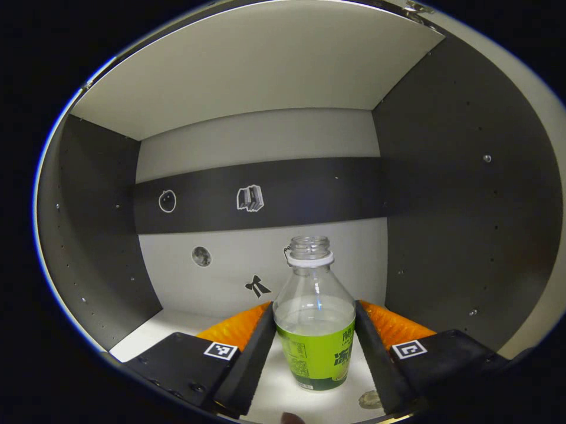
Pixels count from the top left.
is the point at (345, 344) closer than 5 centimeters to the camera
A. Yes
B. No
B. No
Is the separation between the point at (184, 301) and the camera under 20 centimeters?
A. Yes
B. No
B. No
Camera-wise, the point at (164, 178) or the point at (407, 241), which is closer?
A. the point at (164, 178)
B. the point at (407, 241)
B. the point at (407, 241)
